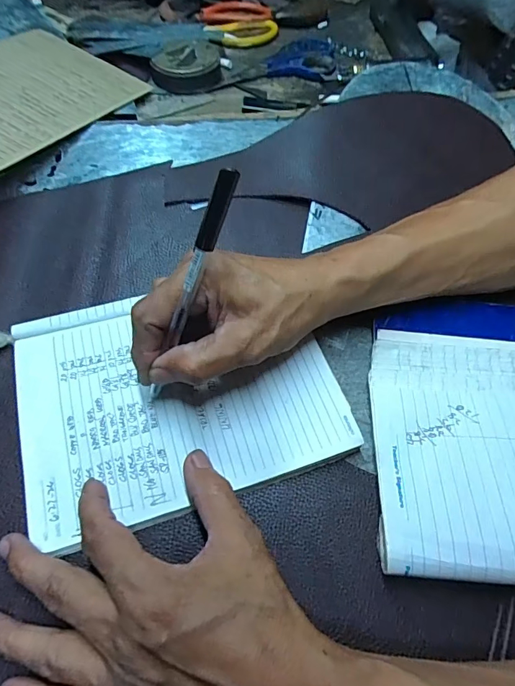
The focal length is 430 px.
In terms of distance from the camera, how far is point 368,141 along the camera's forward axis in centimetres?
39.3

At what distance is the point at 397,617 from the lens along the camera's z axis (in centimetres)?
22.9

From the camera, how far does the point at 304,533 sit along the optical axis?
9.81 inches

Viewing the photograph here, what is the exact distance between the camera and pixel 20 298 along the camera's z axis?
0.31 metres

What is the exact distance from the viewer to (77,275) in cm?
32.8

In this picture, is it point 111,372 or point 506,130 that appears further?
point 506,130

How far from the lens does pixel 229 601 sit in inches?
7.42

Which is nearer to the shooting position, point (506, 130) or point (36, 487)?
point (36, 487)

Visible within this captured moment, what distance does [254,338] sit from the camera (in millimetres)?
237

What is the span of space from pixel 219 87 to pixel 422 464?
0.45 meters

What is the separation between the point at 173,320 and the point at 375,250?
0.13m

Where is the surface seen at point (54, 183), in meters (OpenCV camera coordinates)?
(-0.178, -0.141, 0.374)

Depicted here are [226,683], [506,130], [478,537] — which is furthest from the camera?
[506,130]

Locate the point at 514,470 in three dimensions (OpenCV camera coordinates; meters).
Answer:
(0.151, 0.075, 0.249)

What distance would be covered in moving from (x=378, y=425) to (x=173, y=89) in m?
0.43

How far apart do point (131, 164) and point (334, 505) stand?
0.34 metres

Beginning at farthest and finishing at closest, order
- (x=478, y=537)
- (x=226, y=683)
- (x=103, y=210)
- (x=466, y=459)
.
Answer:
(x=103, y=210), (x=466, y=459), (x=478, y=537), (x=226, y=683)

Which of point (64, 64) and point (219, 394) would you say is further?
point (64, 64)

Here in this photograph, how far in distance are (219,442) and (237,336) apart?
0.236 feet

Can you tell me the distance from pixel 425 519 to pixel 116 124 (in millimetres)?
419

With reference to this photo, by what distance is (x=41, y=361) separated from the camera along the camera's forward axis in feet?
0.92

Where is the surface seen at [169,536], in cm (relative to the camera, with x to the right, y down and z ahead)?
(-5.1, 11.1, 24.3)

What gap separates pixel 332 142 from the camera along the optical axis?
38.8 cm
